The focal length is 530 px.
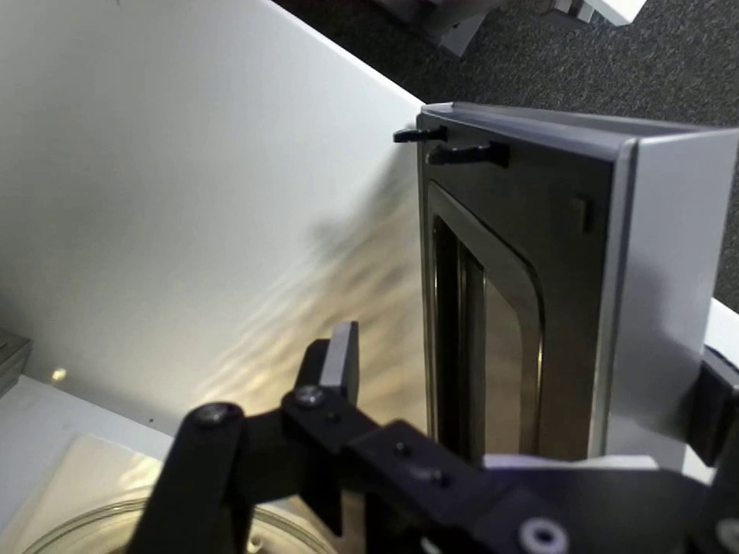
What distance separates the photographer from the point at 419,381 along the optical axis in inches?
16.34

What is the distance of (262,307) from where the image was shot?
0.385 meters

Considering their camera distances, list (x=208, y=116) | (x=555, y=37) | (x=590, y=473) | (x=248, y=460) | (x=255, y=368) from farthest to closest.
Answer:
(x=555, y=37)
(x=255, y=368)
(x=208, y=116)
(x=248, y=460)
(x=590, y=473)

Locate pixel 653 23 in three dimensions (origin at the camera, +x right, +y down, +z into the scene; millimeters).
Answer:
(683, -609, 1231)

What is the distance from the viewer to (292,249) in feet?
1.220

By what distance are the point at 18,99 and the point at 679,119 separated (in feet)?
4.748

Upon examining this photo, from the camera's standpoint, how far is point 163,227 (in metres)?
0.360

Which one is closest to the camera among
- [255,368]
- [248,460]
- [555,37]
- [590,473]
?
[590,473]

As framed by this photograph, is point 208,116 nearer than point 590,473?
No

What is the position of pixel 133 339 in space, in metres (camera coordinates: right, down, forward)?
(-0.168, 0.045, 0.385)

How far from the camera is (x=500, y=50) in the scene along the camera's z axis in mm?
1220

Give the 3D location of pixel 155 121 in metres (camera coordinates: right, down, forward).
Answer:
(-0.133, -0.098, 0.337)

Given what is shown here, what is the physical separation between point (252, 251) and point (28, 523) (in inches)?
9.19

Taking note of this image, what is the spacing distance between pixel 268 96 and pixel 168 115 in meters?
0.063

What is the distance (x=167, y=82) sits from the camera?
33.0cm

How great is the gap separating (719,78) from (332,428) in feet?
5.180

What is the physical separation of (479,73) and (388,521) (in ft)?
4.216

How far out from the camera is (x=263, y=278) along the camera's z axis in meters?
0.377

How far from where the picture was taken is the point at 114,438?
369 millimetres

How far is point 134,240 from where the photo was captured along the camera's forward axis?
361 millimetres

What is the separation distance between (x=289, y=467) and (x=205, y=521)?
0.033 m

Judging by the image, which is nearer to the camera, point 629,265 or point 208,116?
point 629,265
